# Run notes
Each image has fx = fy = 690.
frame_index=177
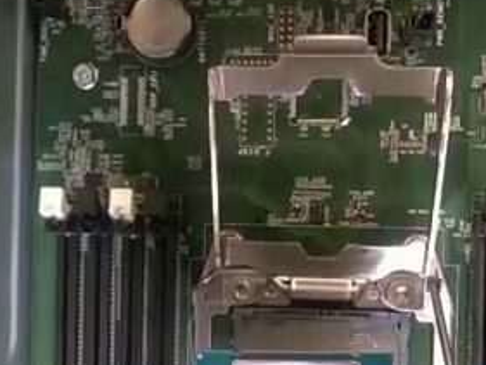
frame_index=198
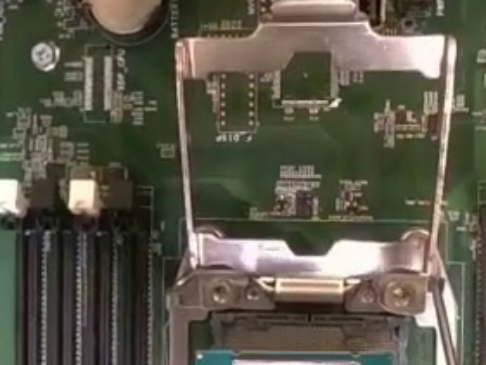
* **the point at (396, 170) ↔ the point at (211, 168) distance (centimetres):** 5
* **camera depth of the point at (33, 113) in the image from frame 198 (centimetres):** 19
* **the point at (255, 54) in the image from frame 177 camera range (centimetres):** 21
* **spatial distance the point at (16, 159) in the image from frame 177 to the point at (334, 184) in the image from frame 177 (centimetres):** 10
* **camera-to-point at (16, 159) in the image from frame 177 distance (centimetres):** 21
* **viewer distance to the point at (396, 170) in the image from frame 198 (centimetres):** 18
